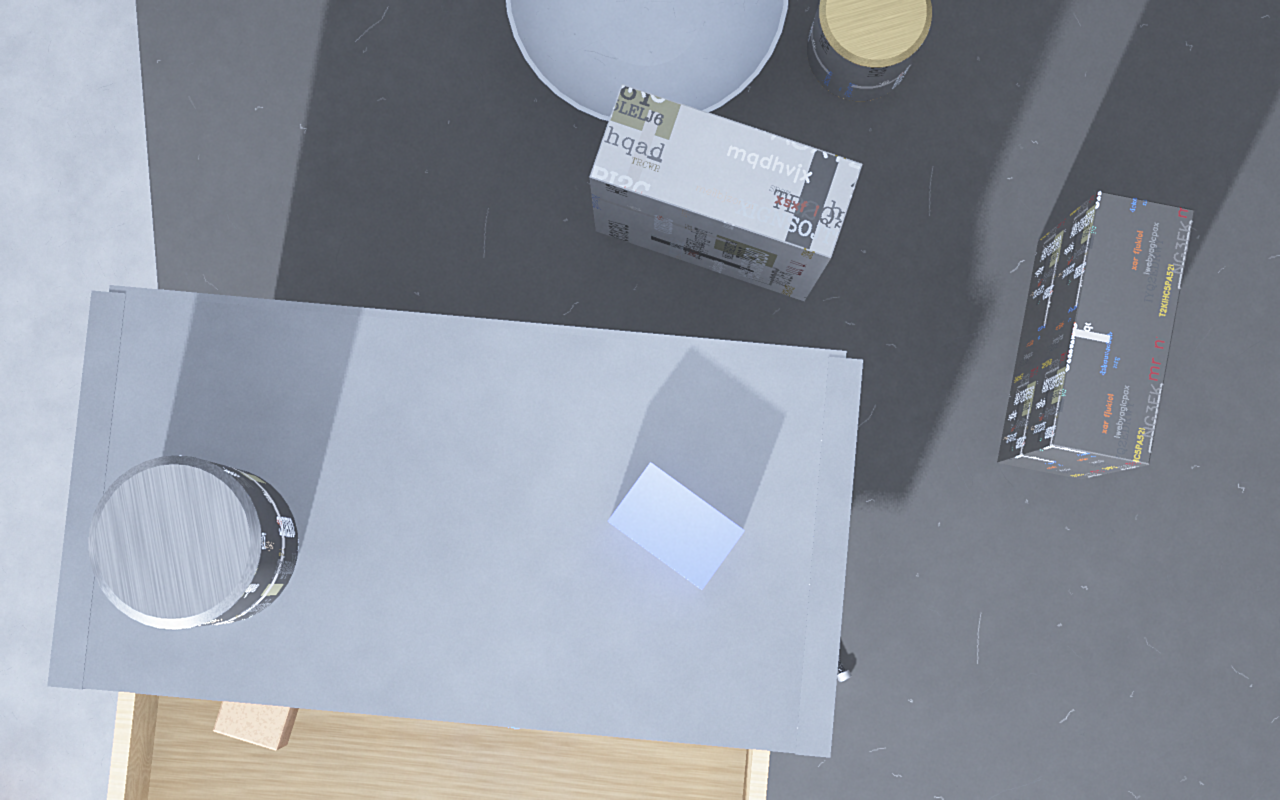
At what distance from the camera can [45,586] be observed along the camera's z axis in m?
2.279

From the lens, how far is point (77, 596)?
1019 millimetres

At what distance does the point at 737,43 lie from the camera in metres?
1.488

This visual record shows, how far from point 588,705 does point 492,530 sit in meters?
0.095

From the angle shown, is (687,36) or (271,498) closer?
(271,498)

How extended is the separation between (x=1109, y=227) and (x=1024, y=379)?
16.9cm

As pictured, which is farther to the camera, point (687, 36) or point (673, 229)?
point (687, 36)

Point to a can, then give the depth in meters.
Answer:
(191,543), 0.912 meters

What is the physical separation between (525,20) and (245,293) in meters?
0.272

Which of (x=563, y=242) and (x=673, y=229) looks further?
(x=563, y=242)

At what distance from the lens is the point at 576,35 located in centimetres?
150.3

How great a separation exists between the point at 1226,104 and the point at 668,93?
39.3 cm

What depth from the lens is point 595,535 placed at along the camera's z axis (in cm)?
102.2

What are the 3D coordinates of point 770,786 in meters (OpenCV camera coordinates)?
(0.089, 0.265, 1.468)

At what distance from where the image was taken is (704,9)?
1.507 metres

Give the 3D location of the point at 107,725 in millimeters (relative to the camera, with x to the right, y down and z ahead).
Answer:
(-564, 345, 2267)

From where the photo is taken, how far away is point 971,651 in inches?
58.10

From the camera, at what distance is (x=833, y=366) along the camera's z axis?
1.028m
